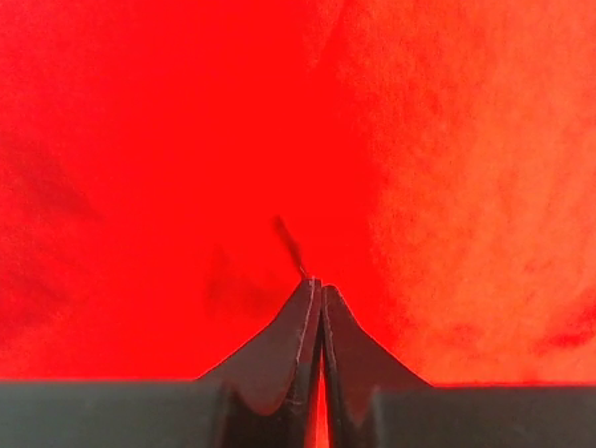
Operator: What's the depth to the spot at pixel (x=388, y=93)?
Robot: 15.3 centimetres
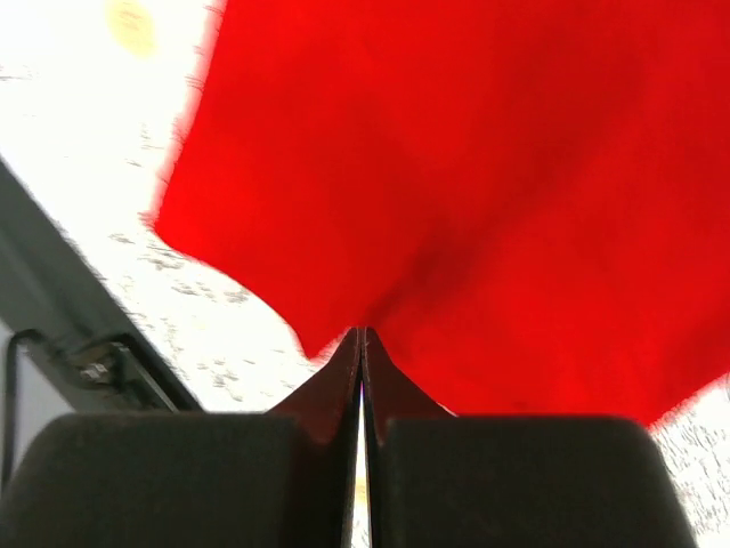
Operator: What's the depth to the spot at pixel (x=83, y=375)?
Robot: 29.9 centimetres
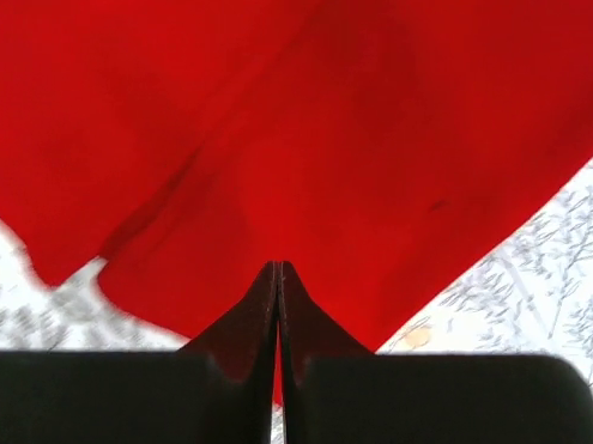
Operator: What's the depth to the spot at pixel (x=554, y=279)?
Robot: 19.5 centimetres
